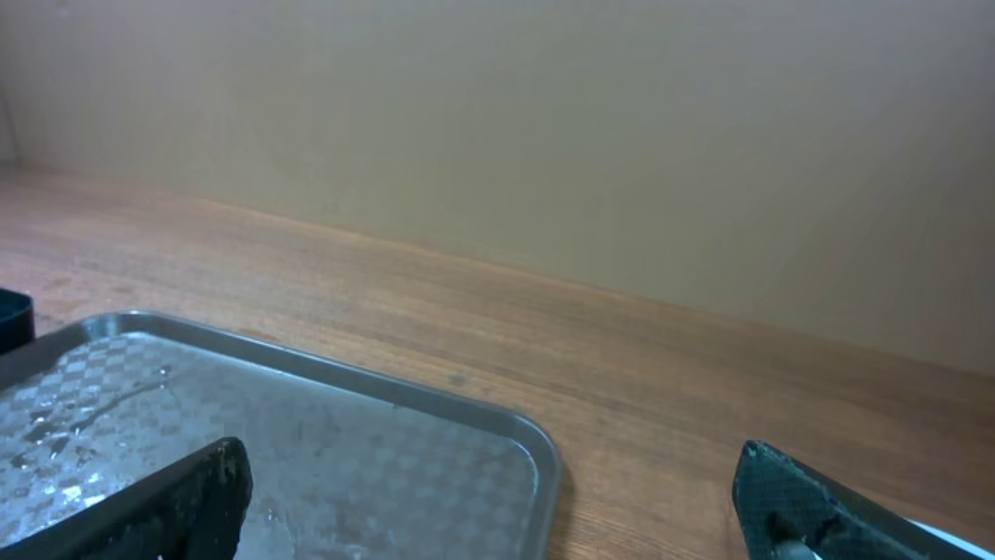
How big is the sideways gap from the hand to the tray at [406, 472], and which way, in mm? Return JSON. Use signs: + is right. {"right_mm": -58}
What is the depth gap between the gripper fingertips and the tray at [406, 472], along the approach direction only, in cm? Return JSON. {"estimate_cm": 17.4}
